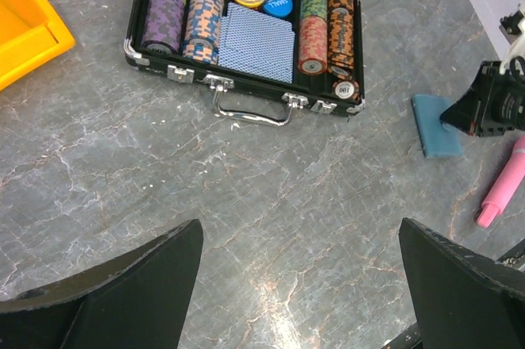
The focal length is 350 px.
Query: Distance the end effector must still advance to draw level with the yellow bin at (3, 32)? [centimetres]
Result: 25.3 cm
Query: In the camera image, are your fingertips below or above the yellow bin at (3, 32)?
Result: Below
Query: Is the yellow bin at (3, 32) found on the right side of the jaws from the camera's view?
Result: No
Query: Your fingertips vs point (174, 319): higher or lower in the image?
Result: Higher
